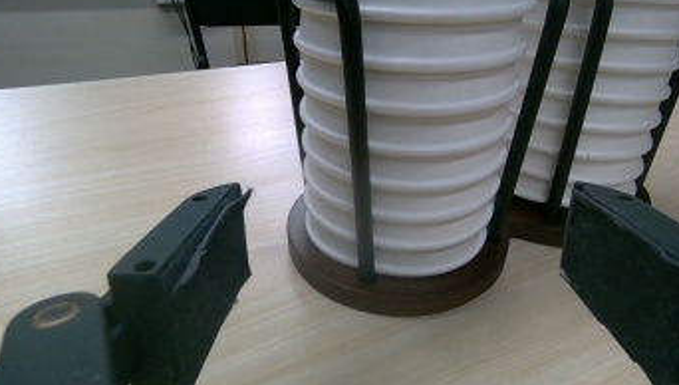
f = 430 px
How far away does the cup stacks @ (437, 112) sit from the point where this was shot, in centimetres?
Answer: about 14.0 cm
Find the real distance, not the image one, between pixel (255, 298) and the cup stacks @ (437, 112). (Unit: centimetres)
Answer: about 11.0 cm
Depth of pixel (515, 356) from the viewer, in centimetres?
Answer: about 16.1 cm
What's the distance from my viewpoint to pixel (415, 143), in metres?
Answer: about 0.149 m
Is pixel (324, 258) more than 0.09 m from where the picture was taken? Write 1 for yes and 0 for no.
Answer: 1
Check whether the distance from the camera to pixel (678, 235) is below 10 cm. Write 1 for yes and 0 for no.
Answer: 1
